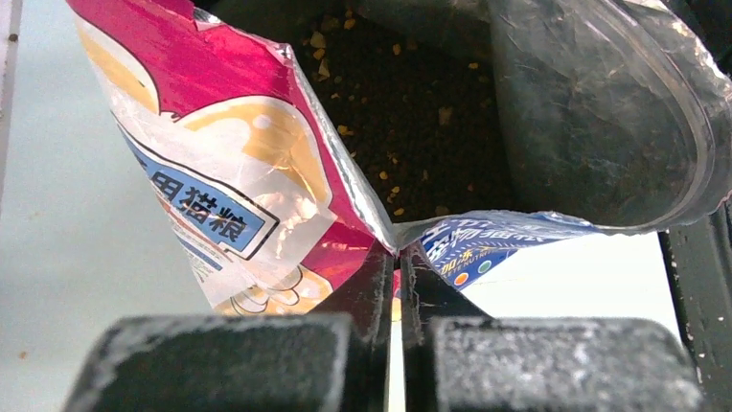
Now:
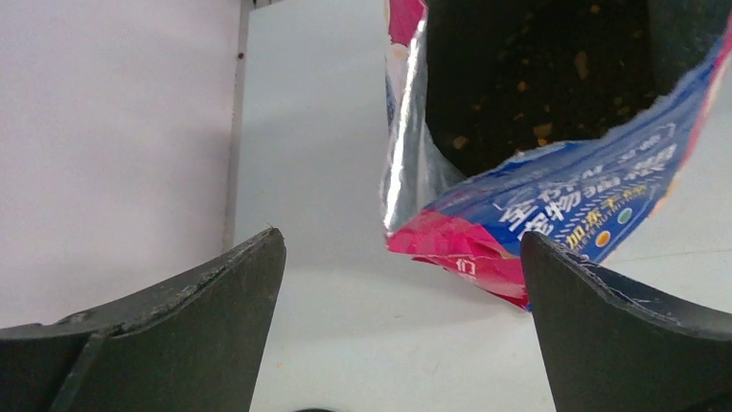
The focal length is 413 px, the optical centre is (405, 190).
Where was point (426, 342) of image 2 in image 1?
hidden
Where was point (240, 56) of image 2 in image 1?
[13, 37]
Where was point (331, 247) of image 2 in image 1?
[126, 281]
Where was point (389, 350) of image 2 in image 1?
hidden
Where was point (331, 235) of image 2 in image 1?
[126, 267]
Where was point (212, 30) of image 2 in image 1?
out of view
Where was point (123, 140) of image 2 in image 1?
out of view
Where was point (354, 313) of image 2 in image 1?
hidden
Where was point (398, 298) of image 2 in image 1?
hidden
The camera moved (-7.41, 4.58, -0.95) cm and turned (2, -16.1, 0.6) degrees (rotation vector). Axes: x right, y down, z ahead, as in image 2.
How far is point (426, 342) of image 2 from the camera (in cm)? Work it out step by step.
Same point in image 1: hidden, so can't triangulate
Estimated depth: about 44.0 cm
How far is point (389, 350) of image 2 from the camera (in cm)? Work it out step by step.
Same point in image 1: hidden, so can't triangulate
Estimated depth: about 45.2 cm
